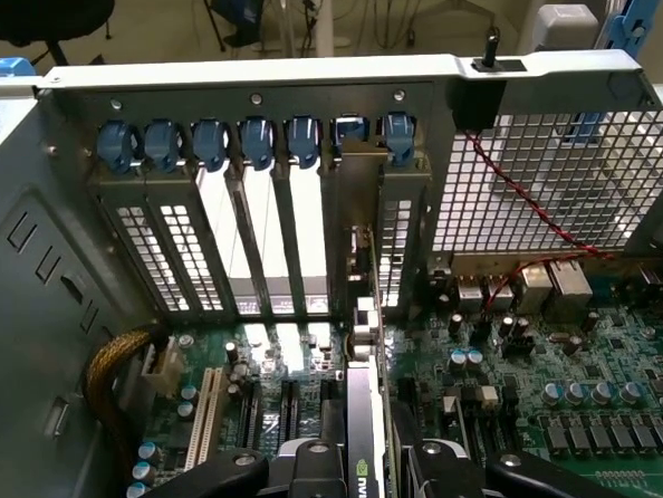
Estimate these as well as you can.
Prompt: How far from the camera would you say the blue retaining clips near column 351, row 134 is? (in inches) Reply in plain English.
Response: 7.3 in or so.

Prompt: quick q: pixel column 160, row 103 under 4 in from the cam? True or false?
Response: false

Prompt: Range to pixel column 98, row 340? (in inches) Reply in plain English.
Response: Around 7.9 in.

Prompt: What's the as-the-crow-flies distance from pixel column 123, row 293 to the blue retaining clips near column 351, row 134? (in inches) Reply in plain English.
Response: Looks like 5.5 in.

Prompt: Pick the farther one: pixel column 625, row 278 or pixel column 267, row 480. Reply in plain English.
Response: The farther one is pixel column 625, row 278.

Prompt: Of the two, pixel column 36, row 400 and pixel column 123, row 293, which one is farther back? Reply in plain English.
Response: That would be pixel column 123, row 293.

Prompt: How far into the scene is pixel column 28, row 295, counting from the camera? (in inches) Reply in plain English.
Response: About 6.2 in.

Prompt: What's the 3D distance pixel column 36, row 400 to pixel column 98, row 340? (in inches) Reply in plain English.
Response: Looks like 1.7 in.

